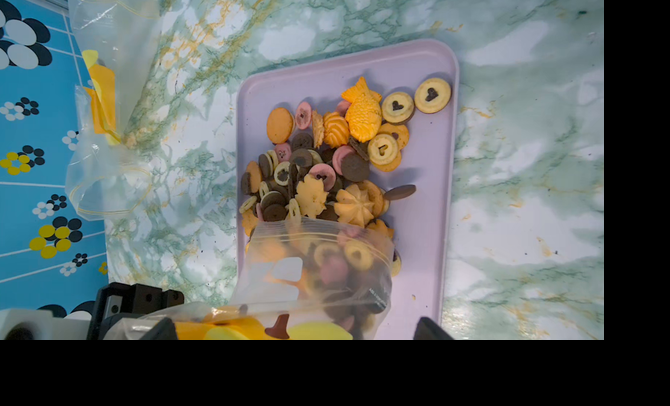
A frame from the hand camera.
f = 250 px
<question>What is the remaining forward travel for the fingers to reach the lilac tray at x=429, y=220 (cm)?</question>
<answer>approx. 14.9 centimetres</answer>
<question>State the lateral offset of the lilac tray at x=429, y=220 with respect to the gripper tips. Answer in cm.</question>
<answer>right by 14.0 centimetres</answer>
